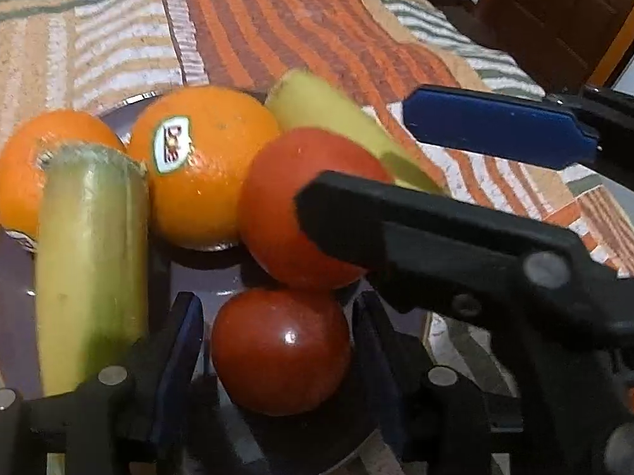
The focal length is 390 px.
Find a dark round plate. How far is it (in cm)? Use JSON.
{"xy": [234, 455], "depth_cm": 11.7}
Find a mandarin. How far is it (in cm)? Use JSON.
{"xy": [199, 138], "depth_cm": 13.0}
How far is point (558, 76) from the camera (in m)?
1.482
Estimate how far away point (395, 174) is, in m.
0.137
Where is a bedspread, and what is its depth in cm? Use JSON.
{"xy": [90, 2], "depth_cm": 27.6}
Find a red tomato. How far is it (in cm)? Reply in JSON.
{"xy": [279, 344], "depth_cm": 10.7}
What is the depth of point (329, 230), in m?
0.076
